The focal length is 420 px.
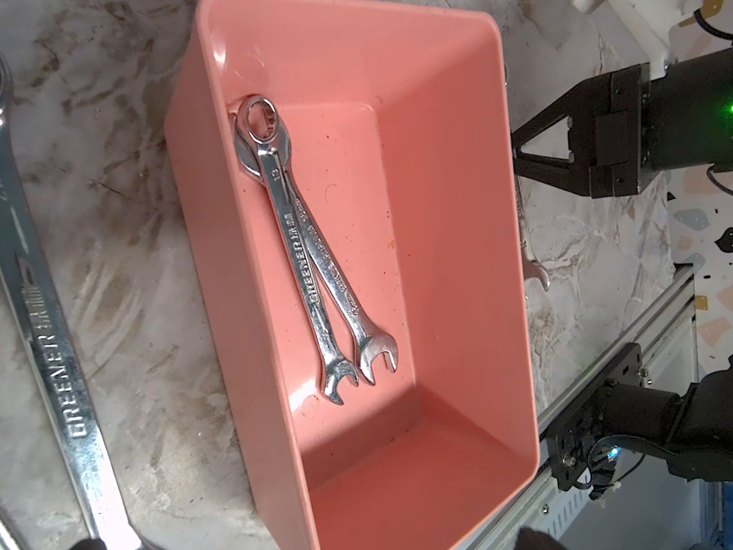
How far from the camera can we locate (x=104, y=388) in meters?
0.177

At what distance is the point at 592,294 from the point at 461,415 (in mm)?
282

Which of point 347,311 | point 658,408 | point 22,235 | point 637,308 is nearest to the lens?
point 22,235

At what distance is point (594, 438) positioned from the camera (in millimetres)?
470

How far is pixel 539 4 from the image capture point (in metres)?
0.415

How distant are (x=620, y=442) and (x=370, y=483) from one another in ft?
1.105

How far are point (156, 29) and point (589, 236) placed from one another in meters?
0.445

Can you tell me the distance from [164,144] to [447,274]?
6.82 inches

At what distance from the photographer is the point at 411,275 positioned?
0.950ft

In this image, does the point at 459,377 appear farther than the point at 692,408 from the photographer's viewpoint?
No

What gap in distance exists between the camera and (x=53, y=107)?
168mm

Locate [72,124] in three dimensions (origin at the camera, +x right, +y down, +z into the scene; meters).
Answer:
(-0.127, -0.061, 0.172)

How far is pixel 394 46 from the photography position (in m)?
0.204

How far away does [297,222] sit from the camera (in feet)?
0.763

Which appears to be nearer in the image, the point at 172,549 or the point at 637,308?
the point at 172,549

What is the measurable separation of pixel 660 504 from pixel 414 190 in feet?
2.133

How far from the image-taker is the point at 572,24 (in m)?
0.452

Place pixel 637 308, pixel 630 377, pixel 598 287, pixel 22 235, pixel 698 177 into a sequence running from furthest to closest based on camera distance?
pixel 698 177
pixel 637 308
pixel 630 377
pixel 598 287
pixel 22 235

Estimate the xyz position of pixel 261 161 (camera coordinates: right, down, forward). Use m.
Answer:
(-0.055, -0.054, 0.219)

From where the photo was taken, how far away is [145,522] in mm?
187

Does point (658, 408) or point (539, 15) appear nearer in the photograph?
point (539, 15)

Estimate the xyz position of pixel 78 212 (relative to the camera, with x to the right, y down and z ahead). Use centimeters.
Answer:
(-12.6, -2.5, 17.3)

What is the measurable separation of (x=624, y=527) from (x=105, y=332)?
2.133 feet
